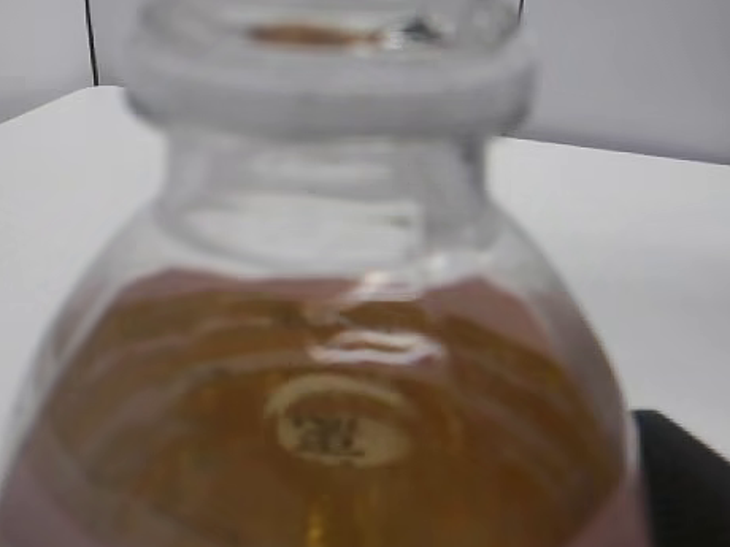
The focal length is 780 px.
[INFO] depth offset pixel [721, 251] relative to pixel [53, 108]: -169 mm
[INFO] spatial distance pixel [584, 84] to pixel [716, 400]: 332 mm
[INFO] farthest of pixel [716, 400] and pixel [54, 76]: Pixel [54, 76]
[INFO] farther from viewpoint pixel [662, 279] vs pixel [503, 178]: Pixel [503, 178]
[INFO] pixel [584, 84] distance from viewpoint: 611 mm
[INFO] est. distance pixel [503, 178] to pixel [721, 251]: 150 mm
